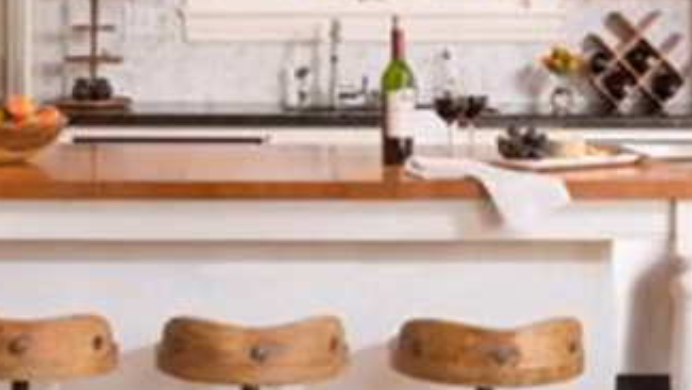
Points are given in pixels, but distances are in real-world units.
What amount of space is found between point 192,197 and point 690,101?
11.6 ft

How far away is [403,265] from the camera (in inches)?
147

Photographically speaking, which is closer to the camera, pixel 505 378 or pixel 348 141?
pixel 505 378

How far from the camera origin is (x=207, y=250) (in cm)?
369

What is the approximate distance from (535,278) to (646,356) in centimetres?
236

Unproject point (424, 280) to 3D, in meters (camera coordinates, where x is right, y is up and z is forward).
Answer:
(0.17, -0.18, 3.74)

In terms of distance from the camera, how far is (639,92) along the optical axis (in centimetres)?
649

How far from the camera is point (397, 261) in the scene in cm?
373

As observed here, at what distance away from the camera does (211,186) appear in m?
3.46

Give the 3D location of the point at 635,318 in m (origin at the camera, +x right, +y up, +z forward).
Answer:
(0.97, -0.41, 5.99)

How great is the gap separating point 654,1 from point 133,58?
1.99 metres

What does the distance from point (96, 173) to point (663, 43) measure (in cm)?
353

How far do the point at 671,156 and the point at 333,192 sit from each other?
2.75m

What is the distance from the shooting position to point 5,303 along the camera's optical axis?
3680 mm

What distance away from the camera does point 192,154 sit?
4067mm

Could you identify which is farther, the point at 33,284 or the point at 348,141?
the point at 348,141

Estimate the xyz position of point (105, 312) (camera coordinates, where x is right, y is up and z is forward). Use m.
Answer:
(-0.52, -0.25, 3.69)

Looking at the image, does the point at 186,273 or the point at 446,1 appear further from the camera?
the point at 446,1

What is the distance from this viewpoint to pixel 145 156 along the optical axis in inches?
156

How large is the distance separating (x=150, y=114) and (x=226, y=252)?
2238 mm

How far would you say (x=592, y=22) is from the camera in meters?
6.65
